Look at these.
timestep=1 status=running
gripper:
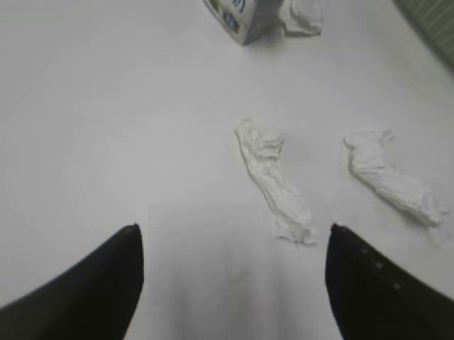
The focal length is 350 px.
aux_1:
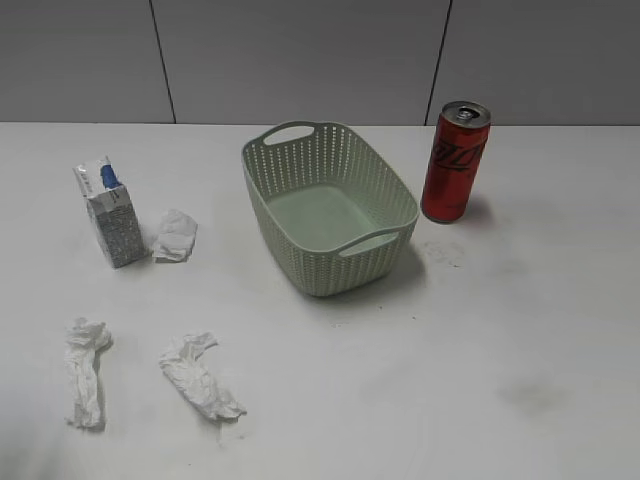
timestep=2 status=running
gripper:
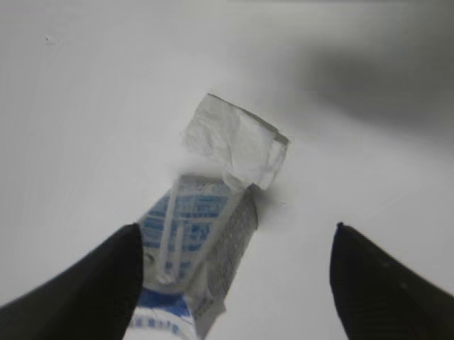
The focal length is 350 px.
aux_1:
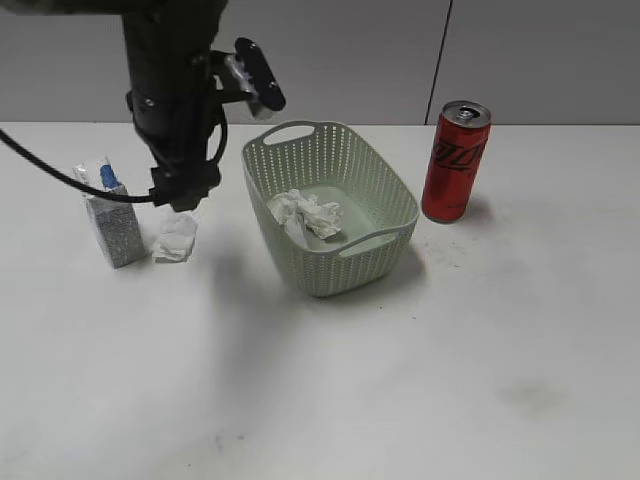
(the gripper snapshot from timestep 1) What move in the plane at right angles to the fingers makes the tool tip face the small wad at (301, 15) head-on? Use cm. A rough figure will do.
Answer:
Just 7 centimetres to the right and 8 centimetres up.
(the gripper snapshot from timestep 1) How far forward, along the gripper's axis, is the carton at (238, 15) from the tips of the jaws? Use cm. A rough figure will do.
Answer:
The carton at (238, 15) is 23 centimetres ahead.
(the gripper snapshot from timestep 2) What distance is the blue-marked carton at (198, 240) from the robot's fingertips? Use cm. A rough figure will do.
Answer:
It measures 9 centimetres.
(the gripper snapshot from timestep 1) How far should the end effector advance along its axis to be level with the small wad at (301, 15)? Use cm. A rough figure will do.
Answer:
Roughly 26 centimetres.
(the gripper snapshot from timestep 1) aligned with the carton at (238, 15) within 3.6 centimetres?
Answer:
no
